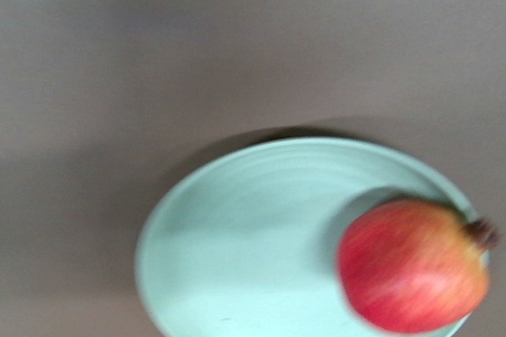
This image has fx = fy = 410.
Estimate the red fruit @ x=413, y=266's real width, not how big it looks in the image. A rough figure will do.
Roughly 3 in.

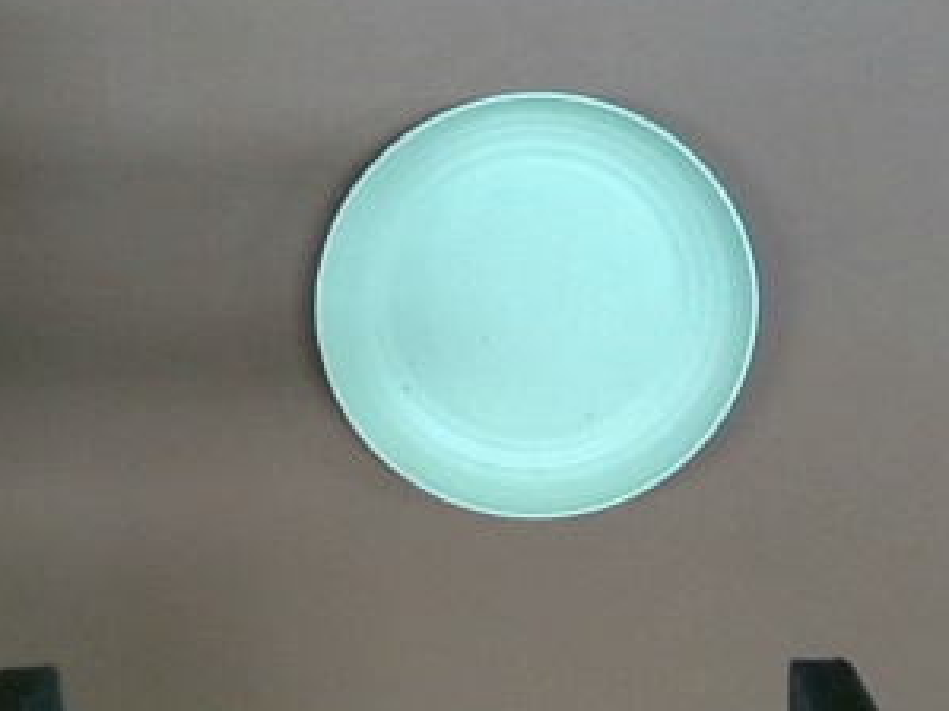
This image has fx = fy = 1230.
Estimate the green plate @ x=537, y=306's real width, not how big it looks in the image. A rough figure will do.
Roughly 9 in.

